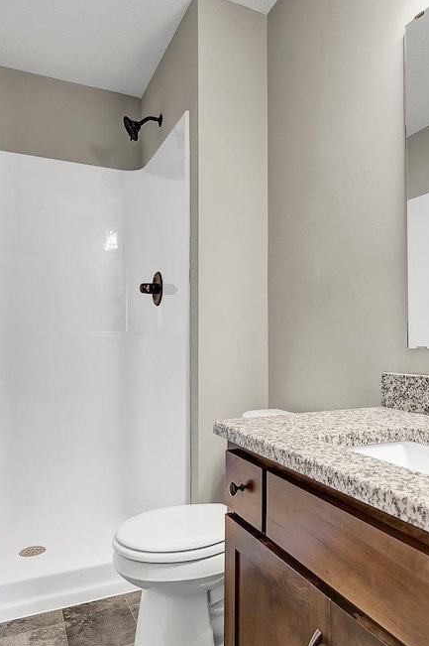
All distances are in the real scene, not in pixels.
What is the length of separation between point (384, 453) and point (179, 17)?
6.97 ft

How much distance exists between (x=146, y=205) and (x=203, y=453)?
139cm

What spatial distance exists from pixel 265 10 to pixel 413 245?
147 centimetres

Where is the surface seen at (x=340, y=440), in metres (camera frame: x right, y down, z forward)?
(0.27, 0.25, 1.02)

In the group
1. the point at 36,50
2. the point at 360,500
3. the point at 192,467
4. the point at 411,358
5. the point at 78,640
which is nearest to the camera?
the point at 360,500

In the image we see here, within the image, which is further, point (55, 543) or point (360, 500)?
point (55, 543)

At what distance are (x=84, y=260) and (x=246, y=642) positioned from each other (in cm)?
226

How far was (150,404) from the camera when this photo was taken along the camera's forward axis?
2.50 meters

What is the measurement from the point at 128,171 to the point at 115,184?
0.42 ft

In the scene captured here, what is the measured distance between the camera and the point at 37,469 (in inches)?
104

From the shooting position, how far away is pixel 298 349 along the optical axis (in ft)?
6.30

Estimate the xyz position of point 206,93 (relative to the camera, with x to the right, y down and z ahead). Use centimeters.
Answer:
(-3, -93, 207)

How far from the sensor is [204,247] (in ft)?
6.60

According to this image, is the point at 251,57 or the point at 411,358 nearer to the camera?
the point at 411,358

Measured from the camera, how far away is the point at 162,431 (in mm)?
2310

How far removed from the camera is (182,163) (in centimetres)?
218

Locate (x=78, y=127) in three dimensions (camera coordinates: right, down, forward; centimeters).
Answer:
(-78, -112, 291)

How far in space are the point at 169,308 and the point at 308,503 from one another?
1575 millimetres

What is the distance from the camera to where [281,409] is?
2015mm

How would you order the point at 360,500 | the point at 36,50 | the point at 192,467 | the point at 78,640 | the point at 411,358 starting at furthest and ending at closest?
the point at 36,50
the point at 192,467
the point at 78,640
the point at 411,358
the point at 360,500

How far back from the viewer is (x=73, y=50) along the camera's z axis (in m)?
2.56

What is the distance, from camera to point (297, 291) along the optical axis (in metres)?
1.94

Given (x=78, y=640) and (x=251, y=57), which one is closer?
(x=78, y=640)
